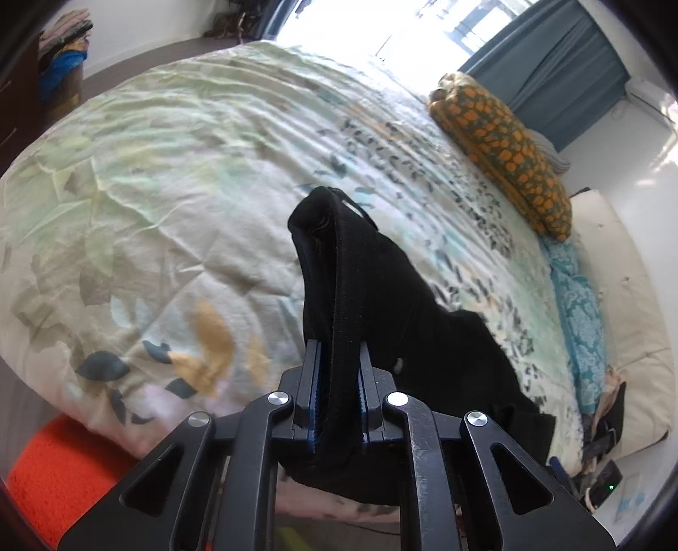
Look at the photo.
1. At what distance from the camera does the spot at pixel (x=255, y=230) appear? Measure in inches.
9.7 inches
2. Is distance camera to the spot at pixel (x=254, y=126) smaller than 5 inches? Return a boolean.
false
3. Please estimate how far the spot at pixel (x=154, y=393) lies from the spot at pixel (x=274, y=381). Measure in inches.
3.7 inches
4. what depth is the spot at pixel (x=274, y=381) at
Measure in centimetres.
18.8 centimetres
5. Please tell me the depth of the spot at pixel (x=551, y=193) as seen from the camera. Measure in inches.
34.1 inches
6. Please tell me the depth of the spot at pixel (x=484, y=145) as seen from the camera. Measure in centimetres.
84.7 centimetres
